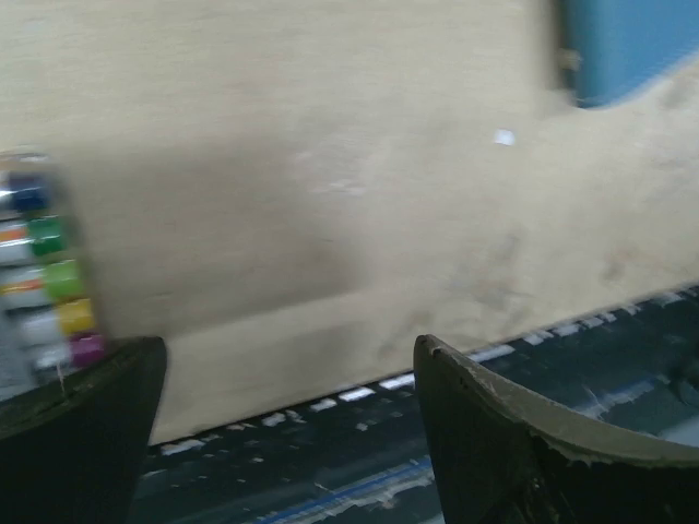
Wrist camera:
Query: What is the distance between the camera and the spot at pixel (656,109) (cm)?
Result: Close to 19.2 cm.
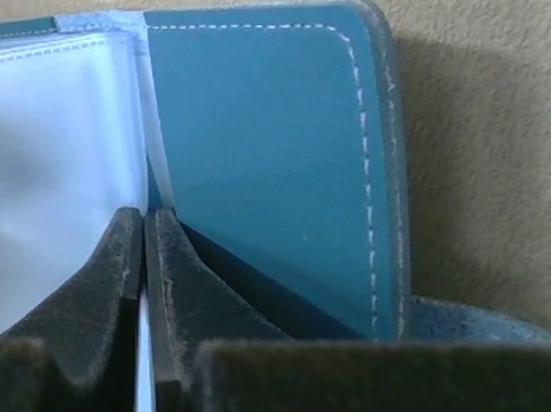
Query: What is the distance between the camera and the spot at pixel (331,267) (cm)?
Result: Close to 10.4 cm.
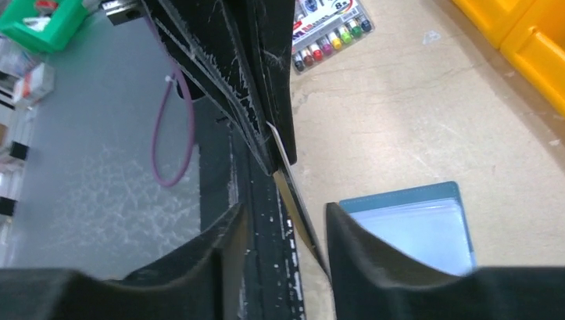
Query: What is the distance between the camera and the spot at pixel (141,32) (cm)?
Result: Close to 59.4 cm.
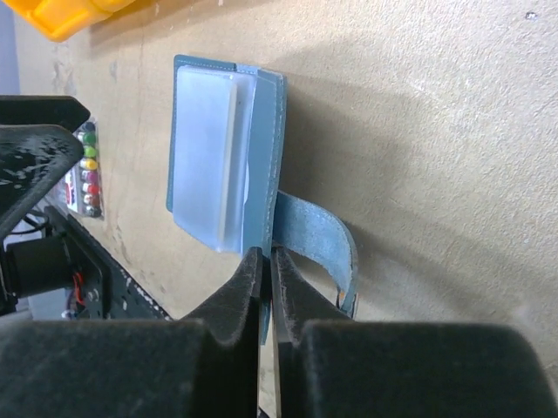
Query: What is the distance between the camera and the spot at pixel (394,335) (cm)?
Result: Close to 3.3 cm.
